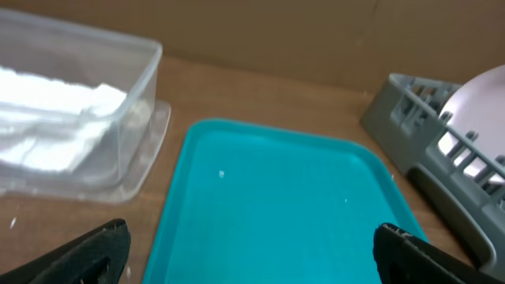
- fingertip plane to the grey dish rack @ column 404, row 122: 333mm
- lateral correction for the grey dish rack @ column 404, row 122: right
